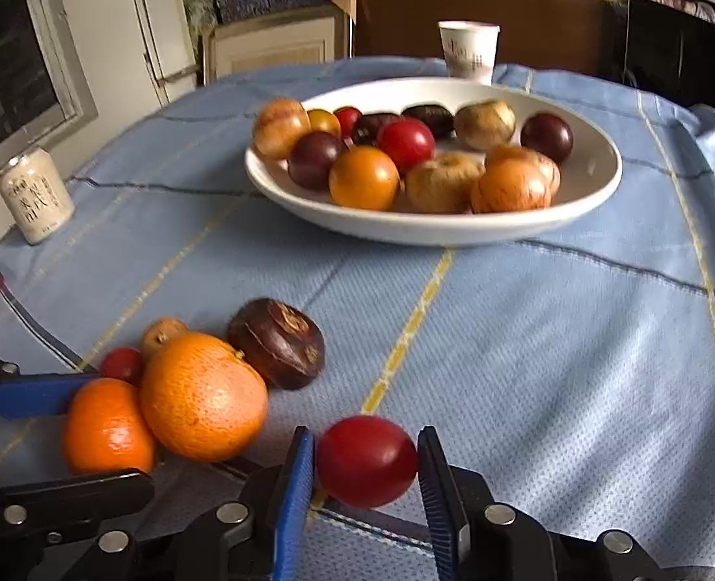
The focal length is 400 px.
Of point 638,385 and point 524,300, the more remote from the camera is point 524,300.
When point 453,302 and point 349,20 are compared by camera distance, the farther is point 349,20.
The estimated distance from point 53,157 to point 524,300 is 1.456m.
